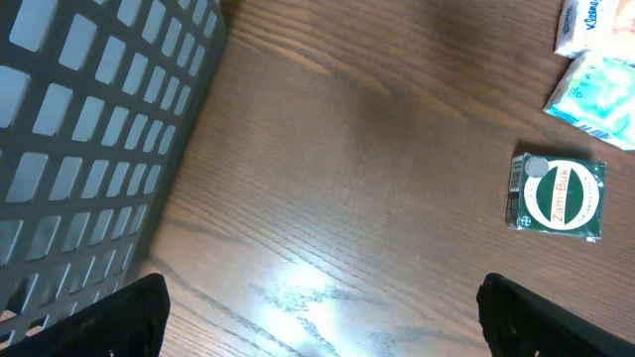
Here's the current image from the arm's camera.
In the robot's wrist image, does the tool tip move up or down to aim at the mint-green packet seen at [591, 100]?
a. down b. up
b. up
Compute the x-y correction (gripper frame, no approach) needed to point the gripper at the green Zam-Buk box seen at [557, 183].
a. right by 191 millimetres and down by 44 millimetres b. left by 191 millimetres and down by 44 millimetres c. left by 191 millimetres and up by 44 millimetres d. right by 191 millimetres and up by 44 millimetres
a. right by 191 millimetres and down by 44 millimetres
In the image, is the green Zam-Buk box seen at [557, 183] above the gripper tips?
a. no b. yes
b. yes
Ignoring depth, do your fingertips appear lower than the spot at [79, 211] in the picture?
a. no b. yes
b. yes
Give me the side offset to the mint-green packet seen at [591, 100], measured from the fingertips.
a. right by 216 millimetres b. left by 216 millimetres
a. right by 216 millimetres
